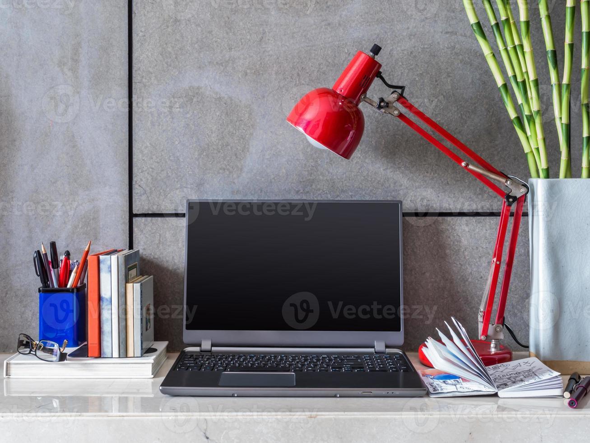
* **the laptop keyboard depth estimate:** 1.130 meters
* **line length the red object on desk @ [346, 137] to pixel [320, 46]:** 0.239 meters
* **depth to pixel [104, 198]:** 1.265 meters
* **range to the laptop @ [294, 301]:** 1.212 meters
* **3D distance between the laptop @ [294, 301] and the laptop keyboard @ [295, 362]:** 0.122 meters
* **depth reading for pixel [387, 343]:** 1.211 meters
* **the orange book @ [94, 303] z-depth:** 1.125 meters
* **the white notebook @ [86, 366] camera distance:** 1.108 meters
